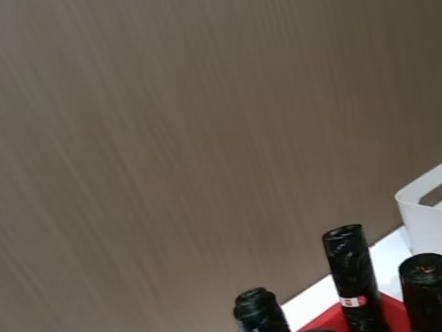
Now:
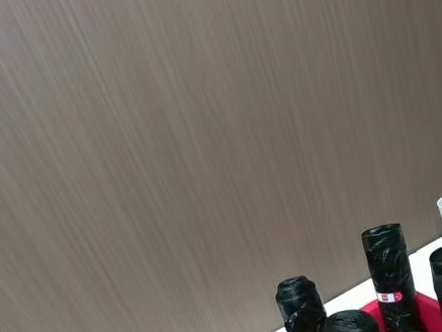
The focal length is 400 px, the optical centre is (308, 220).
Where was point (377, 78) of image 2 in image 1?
[331, 68]
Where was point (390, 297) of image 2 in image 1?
[354, 301]
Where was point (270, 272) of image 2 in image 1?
[226, 279]
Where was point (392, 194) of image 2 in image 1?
[350, 188]
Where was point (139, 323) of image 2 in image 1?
out of view
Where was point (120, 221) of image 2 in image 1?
[52, 232]
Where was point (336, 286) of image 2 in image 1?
[295, 286]
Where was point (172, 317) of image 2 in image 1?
out of view
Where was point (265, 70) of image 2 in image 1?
[211, 59]
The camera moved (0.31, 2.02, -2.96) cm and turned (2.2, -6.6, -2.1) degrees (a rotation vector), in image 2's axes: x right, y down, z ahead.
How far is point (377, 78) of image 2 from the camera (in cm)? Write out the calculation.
In image 1: (331, 68)
Lens distortion: small
Without the rotation = (331, 68) rotated by (-2.2, 6.6, 2.1) degrees = (382, 85)
Shift in y = 85 - 78 = 7 px, too small to triangulate
Estimated depth ≈ 62.5 cm
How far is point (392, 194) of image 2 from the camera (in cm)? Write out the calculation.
In image 1: (350, 188)
Lens distortion: small
Without the rotation = (350, 188) rotated by (-2.2, 6.6, 2.1) degrees = (398, 205)
Shift in y = 205 - 194 = 11 px
Pixels from centre = 205 - 220 = -15 px
Depth = (focal length × move down - pixels from centre × move ahead) / shift = (400 × 2.02 - (-15) × (-2.96)) / 11 = (808 - 44.4) / 11 = 763.6 / 11 = 69.4 cm
